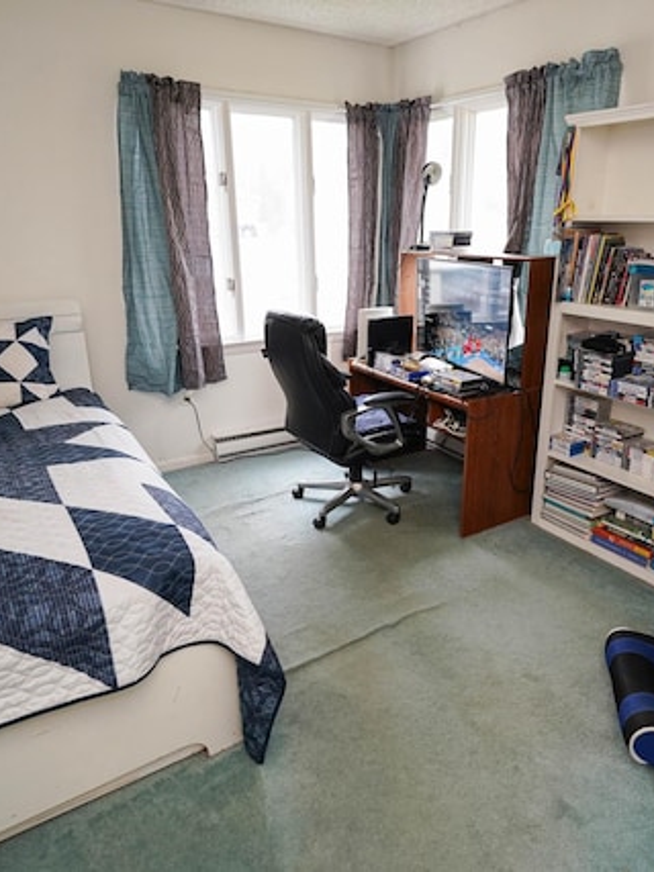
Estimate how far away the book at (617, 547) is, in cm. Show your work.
Edge pixels: (592, 535), (649, 560)
True span ~ 27.6 cm
Span in the image = sqrt((649 - 592)**2 + (560 - 535)**2) = 62 px
Focal length ~ 600 px
Depth = focal length * true span / span in the image = 600 * 27.6 / 62 = 267.1 cm
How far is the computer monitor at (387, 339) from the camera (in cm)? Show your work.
Edge pixels: (372, 318), (372, 364)
True span ~ 25.9 cm
Span in the image = 364 - 318 = 46 px
Depth = focal length * true span / span in the image = 600 * 25.9 / 46 = 337.8 cm
